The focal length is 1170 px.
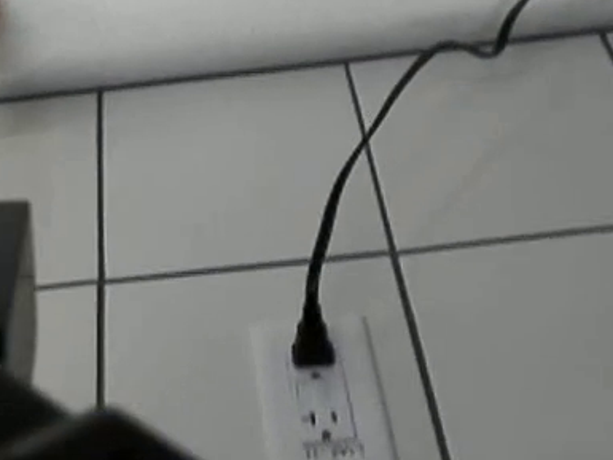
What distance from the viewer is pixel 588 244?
81.3cm

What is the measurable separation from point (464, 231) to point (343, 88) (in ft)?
0.572

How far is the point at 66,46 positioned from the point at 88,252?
7.28 inches

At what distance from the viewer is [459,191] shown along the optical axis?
0.851 metres

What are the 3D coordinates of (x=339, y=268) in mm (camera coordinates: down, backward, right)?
(25, -801, 20)

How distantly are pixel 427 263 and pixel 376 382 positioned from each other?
103mm

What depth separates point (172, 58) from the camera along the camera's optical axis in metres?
0.924

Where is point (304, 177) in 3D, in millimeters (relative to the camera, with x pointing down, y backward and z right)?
(-39, -864, -3)

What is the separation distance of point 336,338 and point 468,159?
192mm

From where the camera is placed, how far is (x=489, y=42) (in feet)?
3.123

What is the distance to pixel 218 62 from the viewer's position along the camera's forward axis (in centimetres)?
93.5

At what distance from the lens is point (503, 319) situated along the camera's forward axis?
2.521 feet

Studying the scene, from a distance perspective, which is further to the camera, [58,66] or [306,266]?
[58,66]

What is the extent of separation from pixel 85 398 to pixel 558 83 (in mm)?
444

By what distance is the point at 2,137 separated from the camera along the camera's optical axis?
2.968ft

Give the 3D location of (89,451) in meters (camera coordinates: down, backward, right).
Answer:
(0.018, -0.095, -0.018)

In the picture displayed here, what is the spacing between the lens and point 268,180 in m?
0.862

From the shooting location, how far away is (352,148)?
2.904 feet

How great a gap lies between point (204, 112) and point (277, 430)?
0.302 m

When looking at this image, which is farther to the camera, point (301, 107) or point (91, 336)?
point (301, 107)

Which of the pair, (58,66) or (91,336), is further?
(58,66)
